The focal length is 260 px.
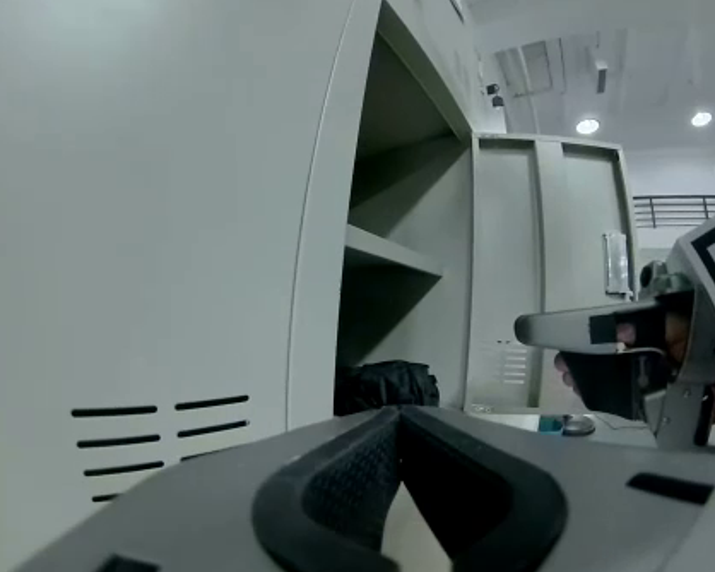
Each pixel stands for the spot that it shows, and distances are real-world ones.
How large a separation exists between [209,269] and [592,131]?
682.0 cm

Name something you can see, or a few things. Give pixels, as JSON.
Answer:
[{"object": "umbrella", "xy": [387, 386]}]

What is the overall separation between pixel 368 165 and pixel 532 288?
0.381 metres

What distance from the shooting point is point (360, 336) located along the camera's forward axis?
1.510 feet

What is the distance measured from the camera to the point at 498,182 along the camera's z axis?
1.083 feet

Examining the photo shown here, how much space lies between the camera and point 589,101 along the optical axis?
3.031 m

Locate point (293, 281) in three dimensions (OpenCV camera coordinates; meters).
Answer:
(-0.029, -0.002, 0.117)

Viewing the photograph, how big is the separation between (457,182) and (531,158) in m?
0.122

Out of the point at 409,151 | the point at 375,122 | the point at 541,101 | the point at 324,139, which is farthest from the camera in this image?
the point at 541,101

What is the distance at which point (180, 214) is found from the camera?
0.265 ft

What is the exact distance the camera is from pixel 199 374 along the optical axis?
0.286 feet

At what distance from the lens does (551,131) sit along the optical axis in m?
4.009

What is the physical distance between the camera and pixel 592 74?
8.169 feet

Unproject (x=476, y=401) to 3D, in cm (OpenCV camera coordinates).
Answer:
(15.9, 16.1, 31.5)

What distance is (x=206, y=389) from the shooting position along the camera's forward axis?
8.9 centimetres

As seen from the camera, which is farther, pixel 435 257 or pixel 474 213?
pixel 435 257

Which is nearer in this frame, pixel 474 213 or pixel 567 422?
pixel 474 213

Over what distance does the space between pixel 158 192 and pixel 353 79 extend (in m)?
0.135
